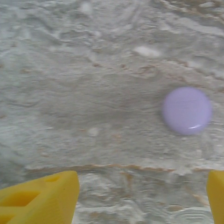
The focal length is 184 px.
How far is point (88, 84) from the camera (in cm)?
22.1
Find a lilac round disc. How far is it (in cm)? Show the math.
Pixel: (187, 110)
Endpoints: (162, 110), (211, 110)
Apparent span = 211 - 162 = 49 px
Actual span ≈ 4.8 cm
Depth = focal length * actual span / apparent span = 184 * 4.8 / 49 = 18.0 cm
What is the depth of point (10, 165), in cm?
20.8
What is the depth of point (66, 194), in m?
0.08
